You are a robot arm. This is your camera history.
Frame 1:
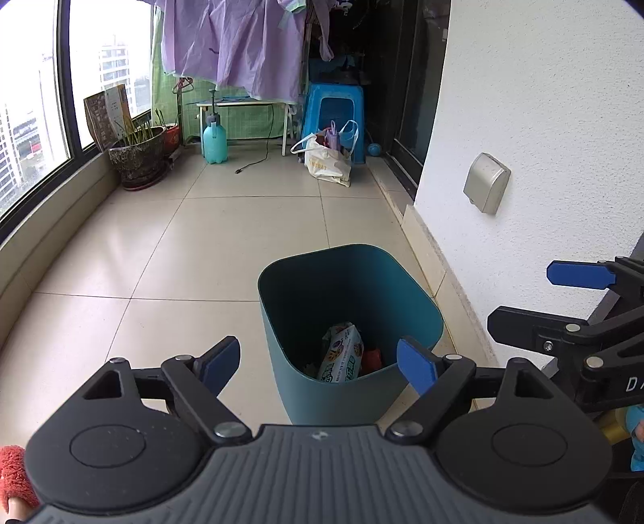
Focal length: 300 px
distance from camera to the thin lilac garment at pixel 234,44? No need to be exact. Depth: 1.02 metres.
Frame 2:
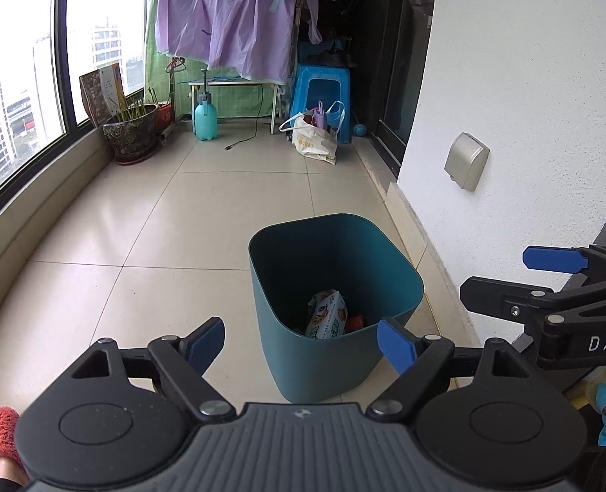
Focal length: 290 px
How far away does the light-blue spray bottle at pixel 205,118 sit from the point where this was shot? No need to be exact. The light-blue spray bottle at pixel 205,118 sits about 1.33 metres away.
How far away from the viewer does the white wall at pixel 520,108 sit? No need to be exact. That's 0.37 metres.
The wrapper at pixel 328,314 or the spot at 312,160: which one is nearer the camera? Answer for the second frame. The wrapper at pixel 328,314 is in front.
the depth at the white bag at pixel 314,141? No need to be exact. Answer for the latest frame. I'd say 1.23 metres.
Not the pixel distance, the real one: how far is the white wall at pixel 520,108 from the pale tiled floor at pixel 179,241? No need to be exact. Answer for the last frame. About 0.91 metres, straight-line.
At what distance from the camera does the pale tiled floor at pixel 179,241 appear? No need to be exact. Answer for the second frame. It's about 0.81 metres away.
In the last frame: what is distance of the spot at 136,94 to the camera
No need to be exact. 1.41 metres or so.
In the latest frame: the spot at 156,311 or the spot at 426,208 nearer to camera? It's the spot at 156,311.
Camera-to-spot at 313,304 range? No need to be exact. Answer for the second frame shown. Looks like 0.55 metres.
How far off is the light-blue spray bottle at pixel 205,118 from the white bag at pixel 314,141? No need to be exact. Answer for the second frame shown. About 0.59 metres apart.
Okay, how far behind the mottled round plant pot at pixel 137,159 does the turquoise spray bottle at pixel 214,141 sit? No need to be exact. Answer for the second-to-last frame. 0.24 metres more distance.
